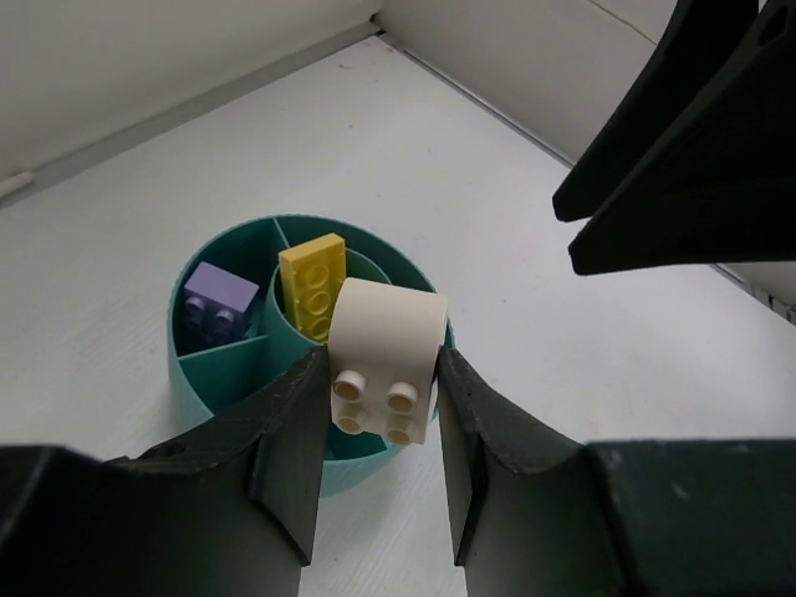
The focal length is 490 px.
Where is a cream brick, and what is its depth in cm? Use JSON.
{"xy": [388, 326], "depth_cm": 13.3}
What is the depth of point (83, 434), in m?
0.267
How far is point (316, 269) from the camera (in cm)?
23.3
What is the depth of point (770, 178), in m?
0.131
